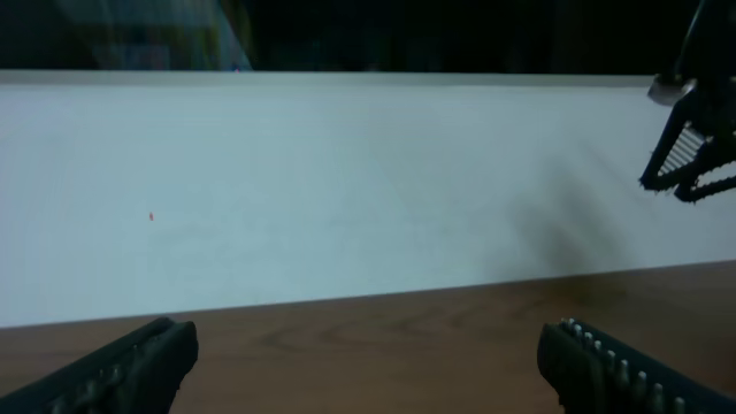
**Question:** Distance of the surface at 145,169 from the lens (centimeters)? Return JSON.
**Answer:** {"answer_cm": 55.3}

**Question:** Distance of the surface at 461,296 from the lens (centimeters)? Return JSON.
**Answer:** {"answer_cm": 67.5}

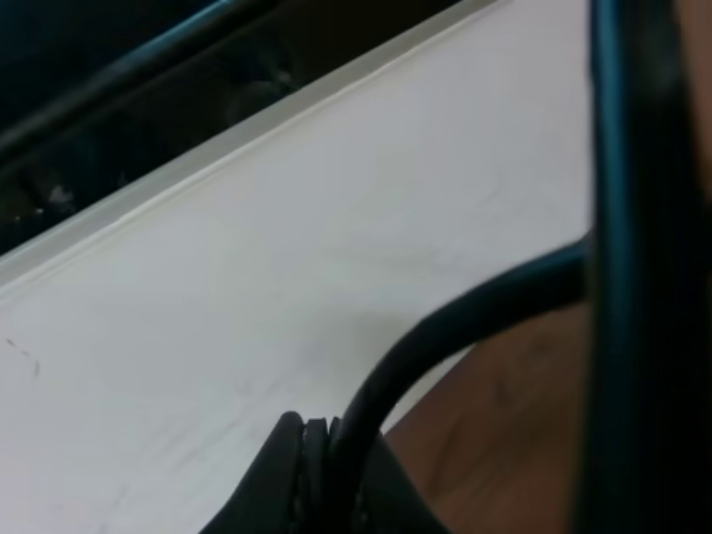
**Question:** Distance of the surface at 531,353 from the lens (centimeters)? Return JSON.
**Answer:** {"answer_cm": 58.5}

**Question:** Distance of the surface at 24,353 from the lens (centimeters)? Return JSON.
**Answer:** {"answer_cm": 36.6}

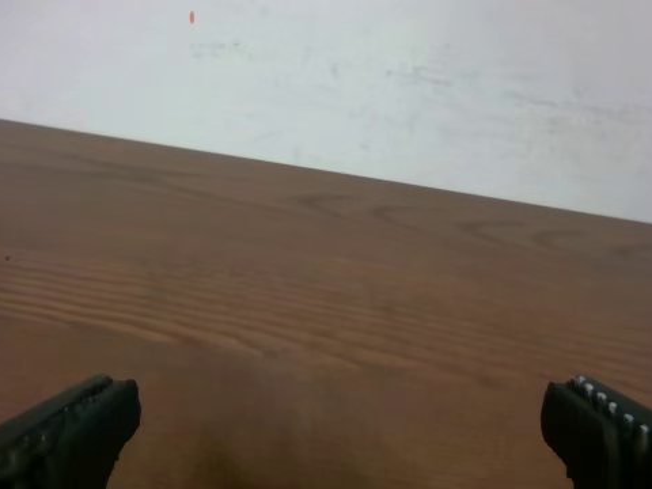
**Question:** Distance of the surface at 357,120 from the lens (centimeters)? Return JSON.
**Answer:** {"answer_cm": 57.8}

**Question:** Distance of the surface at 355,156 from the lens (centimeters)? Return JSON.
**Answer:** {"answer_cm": 60.4}

